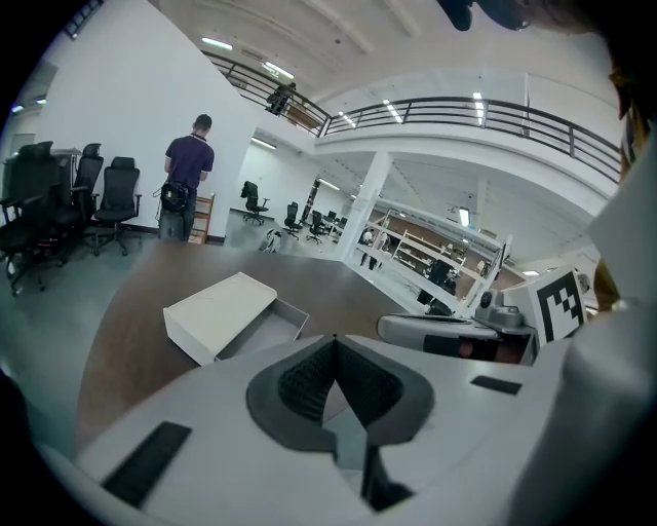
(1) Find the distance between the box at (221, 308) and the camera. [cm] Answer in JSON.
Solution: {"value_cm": 29.0}
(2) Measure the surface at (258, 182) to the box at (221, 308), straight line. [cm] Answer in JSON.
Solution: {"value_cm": 538.4}
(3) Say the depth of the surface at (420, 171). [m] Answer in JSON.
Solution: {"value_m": 2.871}
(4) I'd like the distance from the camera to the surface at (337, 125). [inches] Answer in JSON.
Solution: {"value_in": 140.6}
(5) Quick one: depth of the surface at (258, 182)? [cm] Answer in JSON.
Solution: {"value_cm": 448.0}
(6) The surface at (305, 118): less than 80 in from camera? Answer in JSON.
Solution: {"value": false}
